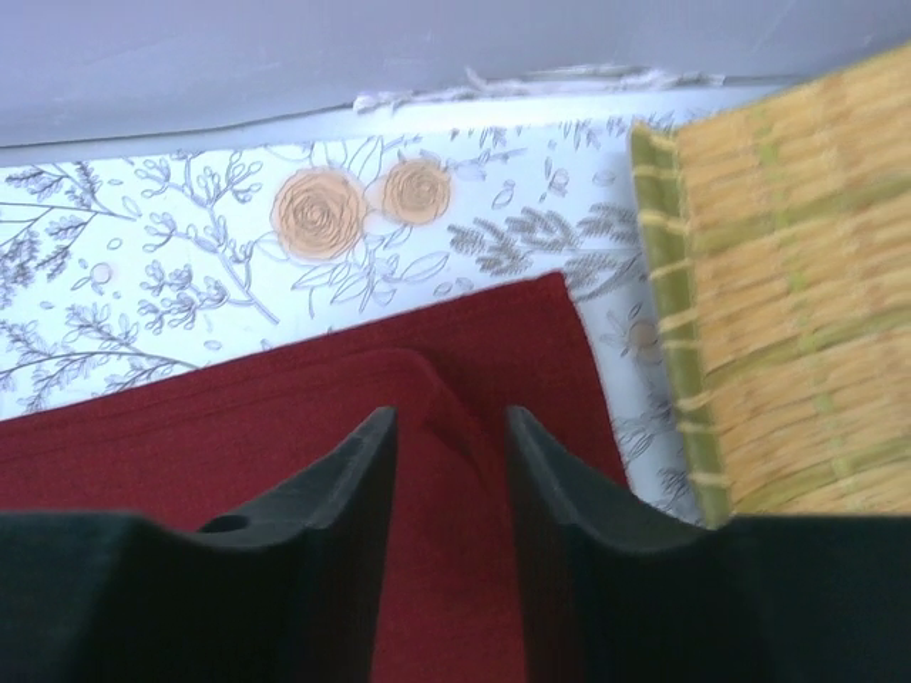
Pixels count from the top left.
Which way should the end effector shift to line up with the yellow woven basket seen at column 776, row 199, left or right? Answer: Right
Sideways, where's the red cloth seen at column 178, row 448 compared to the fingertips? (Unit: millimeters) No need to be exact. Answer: 111mm left
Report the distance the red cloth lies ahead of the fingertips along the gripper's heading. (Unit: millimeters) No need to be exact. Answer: ~32mm
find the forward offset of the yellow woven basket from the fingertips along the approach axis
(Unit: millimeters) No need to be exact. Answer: ~77mm
